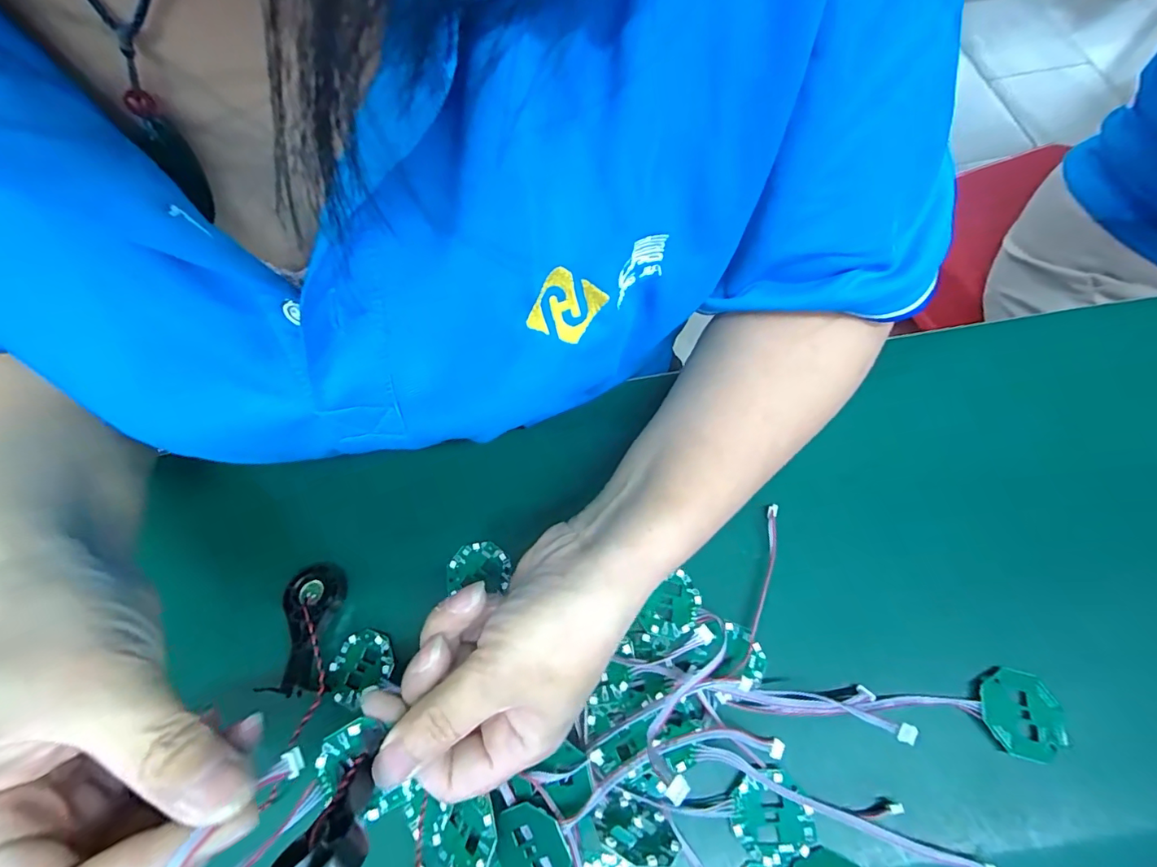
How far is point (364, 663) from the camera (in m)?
0.25
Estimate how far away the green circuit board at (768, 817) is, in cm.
21.3
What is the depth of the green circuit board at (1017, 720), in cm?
22.4
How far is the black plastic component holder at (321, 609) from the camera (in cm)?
25.6
